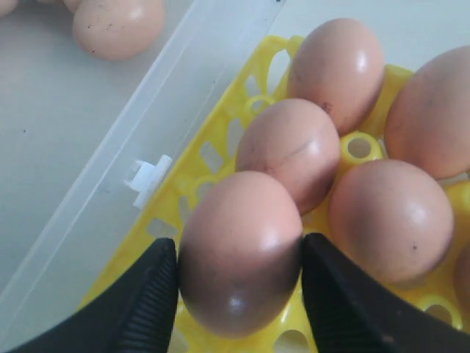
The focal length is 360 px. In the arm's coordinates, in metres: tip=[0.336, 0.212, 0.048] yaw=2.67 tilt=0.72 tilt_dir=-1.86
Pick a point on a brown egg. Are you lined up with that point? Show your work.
Brown egg: pixel (240, 220)
Spot straight below the gripper: (238, 264)
Error right in the picture ≈ 0.002 m
Error up in the picture ≈ 0.011 m
Picture right, in the arm's axes = (cos(yaw), sin(yaw)) = (cos(2.67), sin(2.67)) = (-0.891, 0.454)
Picture up, in the arm's axes = (-sin(yaw), cos(yaw)) = (-0.454, -0.891)
Move = error right × picture right + error up × picture up = 0.002 × (-0.891, 0.454) + 0.011 × (-0.454, -0.891) = (-0.007, -0.009) m
New position = tip + move = (0.336, 0.212) + (-0.007, -0.009) = (0.329, 0.203) m
Length of the move = √((-0.007)² + (-0.009)²) = 0.011 m
Lined up (within 0.02 m)? 0.011 < 0.02, so yes
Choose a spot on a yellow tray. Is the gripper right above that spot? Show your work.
Yellow tray: pixel (193, 193)
Spot straight below the gripper: (238, 264)
Error right in the picture ≈ -0.024 m
Error up in the picture ≈ 0.032 m
Picture right, in the arm's axes = (cos(yaw), sin(yaw)) = (cos(2.67), sin(2.67)) = (-0.891, 0.454)
Picture up, in the arm's axes = (-sin(yaw), cos(yaw)) = (-0.454, -0.891)
Move = error right × picture right + error up × picture up = -0.024 × (-0.891, 0.454) + 0.032 × (-0.454, -0.891) = (0.007, -0.039) m
New position = tip + move = (0.336, 0.212) + (0.007, -0.039) = (0.343, 0.173) m
Length of the move = √(0.007² + (-0.039)²) = 0.040 m
Lined up (within 0.02 m)? 0.040 ≥ 0.02, so no
